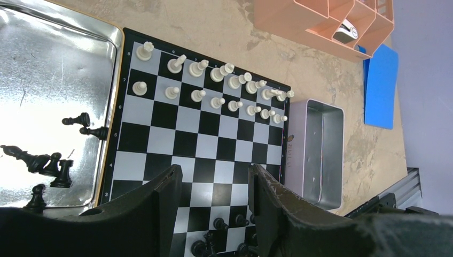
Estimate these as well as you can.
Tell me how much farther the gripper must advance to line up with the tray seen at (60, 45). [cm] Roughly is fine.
15 centimeters in the pointing direction.

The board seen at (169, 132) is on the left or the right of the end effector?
Pretty sure it's left.

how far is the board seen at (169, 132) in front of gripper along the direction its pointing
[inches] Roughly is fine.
The board seen at (169, 132): 4 inches.

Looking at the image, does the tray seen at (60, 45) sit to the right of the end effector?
no

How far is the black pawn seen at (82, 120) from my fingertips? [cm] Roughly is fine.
It's 18 centimeters.

